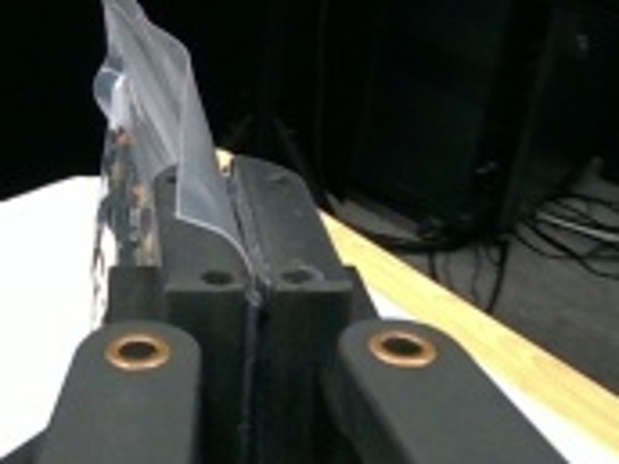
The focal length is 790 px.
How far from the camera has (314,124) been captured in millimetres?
1806

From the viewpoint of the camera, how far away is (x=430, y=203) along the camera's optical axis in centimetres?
196.3

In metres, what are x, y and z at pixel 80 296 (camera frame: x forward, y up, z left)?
(0.591, -0.051, 0.177)

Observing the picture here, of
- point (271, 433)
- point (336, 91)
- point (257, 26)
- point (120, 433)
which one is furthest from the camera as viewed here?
point (336, 91)

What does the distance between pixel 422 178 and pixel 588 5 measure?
0.772 m

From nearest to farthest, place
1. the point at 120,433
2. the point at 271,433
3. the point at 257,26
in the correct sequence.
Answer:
the point at 120,433 → the point at 271,433 → the point at 257,26

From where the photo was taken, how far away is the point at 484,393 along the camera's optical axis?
0.224 ft

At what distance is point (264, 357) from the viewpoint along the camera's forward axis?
8.1cm

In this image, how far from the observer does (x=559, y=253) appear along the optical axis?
2.070m

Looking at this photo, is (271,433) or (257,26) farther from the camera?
(257,26)

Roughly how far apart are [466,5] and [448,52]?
0.112 m

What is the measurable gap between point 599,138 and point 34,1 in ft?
5.206

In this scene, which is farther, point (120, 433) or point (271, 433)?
point (271, 433)

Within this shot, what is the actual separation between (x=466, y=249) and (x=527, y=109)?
0.413 metres

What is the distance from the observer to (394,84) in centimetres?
188.2

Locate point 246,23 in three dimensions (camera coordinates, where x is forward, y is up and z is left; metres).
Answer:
(1.777, 0.481, 0.146)

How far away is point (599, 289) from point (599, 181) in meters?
0.528

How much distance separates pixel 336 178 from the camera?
1.961m

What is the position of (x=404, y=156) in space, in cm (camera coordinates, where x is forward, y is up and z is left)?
(194.7, 18.5, -21.9)

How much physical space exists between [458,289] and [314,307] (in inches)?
72.97

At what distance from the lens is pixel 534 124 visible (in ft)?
5.911

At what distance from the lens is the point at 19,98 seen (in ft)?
4.732

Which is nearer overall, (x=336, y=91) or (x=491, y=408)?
(x=491, y=408)
